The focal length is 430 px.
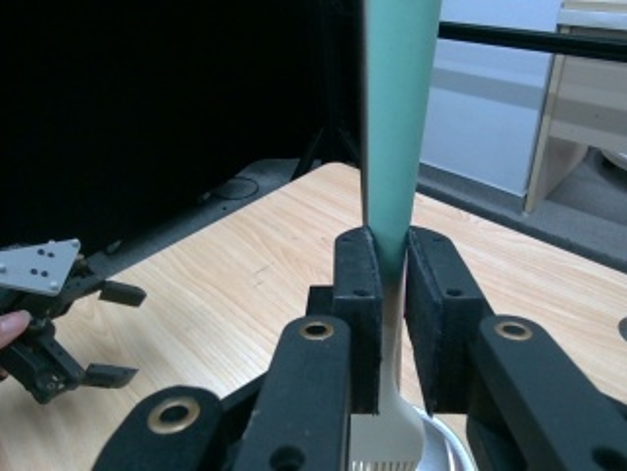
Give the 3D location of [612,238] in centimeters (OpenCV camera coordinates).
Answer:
(105.8, 1.1, 141.1)

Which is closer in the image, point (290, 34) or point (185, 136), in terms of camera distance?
point (185, 136)

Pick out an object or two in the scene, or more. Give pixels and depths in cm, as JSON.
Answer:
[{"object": "teal handle", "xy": [394, 126], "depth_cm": 8.3}]

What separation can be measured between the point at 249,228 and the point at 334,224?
12.7 cm

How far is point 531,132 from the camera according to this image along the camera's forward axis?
4.703 feet

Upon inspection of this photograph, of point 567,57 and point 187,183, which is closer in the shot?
point 567,57

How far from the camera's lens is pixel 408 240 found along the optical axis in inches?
4.01

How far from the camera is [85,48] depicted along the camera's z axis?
1.320 m

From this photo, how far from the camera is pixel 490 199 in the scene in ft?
5.512

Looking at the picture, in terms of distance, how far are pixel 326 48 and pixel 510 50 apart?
2.042 feet

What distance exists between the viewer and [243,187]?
6.615 ft

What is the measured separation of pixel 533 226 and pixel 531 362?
5.442 feet

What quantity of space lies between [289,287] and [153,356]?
0.550 feet

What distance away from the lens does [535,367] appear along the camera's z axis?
0.058 meters

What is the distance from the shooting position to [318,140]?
5.648 feet

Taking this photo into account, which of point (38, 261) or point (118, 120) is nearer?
point (38, 261)

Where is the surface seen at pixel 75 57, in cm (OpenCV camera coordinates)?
(-69.5, -52.2, 131.1)

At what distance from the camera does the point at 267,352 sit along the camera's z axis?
0.460m
